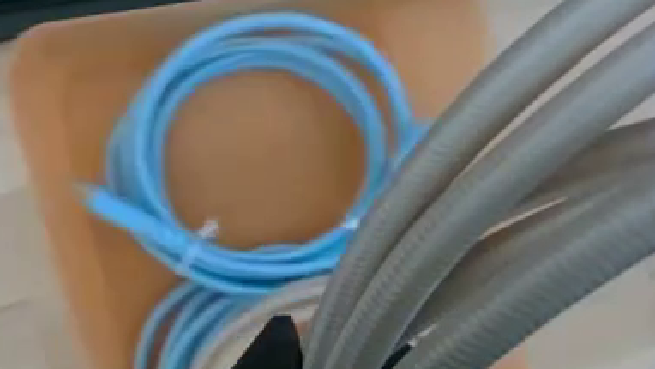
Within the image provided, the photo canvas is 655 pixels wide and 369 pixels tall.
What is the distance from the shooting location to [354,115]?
0.907 feet

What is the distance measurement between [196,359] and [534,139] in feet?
0.74

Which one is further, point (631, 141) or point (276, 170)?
point (276, 170)

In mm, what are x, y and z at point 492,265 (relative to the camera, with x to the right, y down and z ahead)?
(19, 10, 67)

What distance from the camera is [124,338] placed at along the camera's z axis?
25.3 cm

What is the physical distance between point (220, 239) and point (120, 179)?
56 millimetres

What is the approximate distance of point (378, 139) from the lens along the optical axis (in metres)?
0.27

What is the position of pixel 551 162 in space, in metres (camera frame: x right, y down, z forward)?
(0.025, -0.002, 0.065)

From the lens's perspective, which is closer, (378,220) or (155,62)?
(378,220)

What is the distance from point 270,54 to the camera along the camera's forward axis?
0.835ft

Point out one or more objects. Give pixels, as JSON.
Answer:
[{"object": "blue cable", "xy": [249, 150]}, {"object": "coiled beige cable", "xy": [522, 251]}]

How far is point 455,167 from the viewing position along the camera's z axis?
0.07m

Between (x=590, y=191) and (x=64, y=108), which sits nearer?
(x=590, y=191)

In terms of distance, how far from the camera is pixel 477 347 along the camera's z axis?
62mm

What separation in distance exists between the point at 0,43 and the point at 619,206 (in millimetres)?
242

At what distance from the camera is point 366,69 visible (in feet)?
0.90

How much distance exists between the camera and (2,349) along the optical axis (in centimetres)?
23.6

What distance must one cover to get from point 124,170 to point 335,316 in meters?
0.19
